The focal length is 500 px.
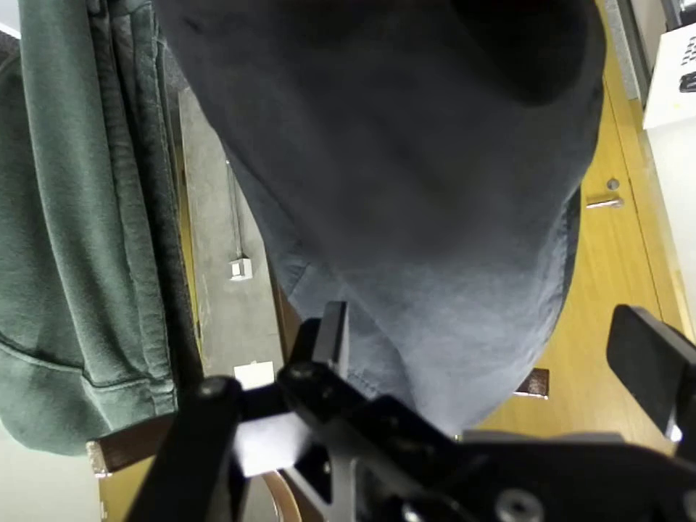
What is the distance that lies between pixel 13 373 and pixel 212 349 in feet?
6.895

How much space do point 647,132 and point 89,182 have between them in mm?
2216

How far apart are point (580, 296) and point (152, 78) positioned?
2.031m

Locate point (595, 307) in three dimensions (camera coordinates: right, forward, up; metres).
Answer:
(1.041, 2.023, -0.194)

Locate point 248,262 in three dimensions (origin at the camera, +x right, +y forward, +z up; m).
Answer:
(-0.454, 2.310, -0.008)

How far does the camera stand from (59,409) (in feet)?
1.170

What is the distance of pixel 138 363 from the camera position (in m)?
0.356

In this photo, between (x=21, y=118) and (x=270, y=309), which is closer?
(x=21, y=118)

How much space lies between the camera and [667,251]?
190.8 cm

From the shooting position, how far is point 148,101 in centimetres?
39.8

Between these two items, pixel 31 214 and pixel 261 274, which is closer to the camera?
pixel 31 214

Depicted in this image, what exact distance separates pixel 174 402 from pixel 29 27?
0.907 feet

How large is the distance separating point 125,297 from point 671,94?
1.910 meters

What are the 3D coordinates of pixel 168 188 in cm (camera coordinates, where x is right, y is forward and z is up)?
(-13.9, 39.5, 5.6)

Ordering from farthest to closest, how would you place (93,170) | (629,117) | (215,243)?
(215,243) → (629,117) → (93,170)

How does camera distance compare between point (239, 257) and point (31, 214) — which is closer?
point (31, 214)

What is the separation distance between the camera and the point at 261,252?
2.296 m

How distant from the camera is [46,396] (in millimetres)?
353

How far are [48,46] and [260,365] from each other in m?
1.996

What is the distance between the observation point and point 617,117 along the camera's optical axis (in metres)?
2.038

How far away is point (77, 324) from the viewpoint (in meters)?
0.337

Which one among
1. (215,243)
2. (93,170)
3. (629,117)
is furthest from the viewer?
(215,243)

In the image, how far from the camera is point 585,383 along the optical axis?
201.1cm
